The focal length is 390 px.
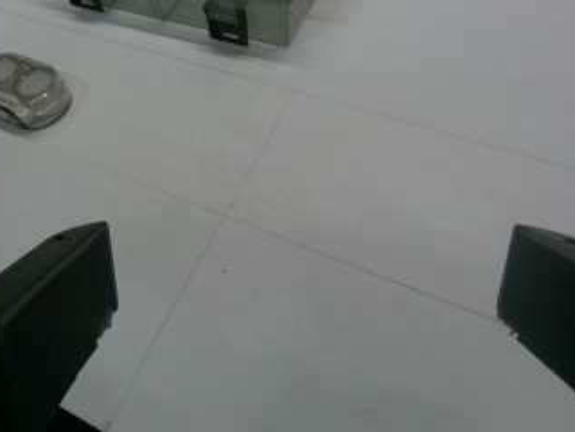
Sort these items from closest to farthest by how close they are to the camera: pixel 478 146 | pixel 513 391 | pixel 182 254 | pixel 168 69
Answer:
pixel 513 391 → pixel 182 254 → pixel 478 146 → pixel 168 69

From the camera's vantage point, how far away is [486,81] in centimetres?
23.9

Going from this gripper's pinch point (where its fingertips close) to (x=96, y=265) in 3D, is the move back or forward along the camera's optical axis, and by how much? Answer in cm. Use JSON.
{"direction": "back", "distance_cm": 3.3}

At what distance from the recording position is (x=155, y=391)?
6.48 inches

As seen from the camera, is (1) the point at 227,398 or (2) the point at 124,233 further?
(2) the point at 124,233

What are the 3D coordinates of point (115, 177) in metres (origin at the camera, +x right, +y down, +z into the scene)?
(-0.097, -0.022, 0.215)

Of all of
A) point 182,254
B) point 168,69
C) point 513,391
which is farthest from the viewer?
point 168,69

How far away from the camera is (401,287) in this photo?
0.600 ft

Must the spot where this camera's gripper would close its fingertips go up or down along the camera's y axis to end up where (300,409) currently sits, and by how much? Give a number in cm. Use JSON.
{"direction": "down", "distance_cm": 7.3}

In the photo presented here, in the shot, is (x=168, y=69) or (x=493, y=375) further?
(x=168, y=69)

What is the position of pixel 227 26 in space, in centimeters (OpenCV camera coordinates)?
(-3.8, -11.9, 24.3)

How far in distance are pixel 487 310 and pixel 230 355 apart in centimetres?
11.6

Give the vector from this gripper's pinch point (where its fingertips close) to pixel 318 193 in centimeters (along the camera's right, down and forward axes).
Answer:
(1.3, -1.8, 9.4)

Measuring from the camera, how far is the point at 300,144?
0.726ft

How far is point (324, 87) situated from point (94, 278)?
196mm

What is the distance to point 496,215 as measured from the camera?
19.9 cm

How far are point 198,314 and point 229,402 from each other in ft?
0.132

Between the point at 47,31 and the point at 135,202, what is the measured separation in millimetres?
173

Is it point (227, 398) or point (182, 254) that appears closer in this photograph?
point (227, 398)

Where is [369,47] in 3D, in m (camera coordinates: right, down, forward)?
(0.053, -0.109, 0.255)

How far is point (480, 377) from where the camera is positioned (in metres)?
0.165

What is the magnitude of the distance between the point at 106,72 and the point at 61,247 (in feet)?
0.720

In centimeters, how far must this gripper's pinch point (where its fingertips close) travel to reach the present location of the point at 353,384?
8.6

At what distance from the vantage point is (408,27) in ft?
0.862

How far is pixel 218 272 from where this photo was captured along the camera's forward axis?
0.188 m

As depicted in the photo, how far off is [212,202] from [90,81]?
0.425ft

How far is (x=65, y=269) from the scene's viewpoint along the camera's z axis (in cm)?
6.9
